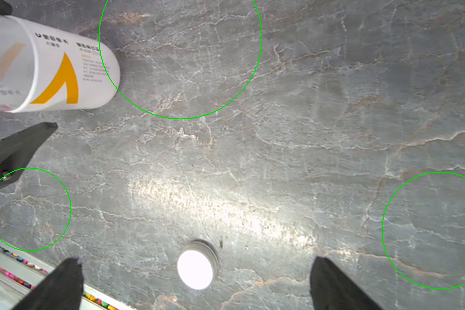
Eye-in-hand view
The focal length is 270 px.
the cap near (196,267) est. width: 40 mm
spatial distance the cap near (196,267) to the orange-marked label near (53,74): 204 mm
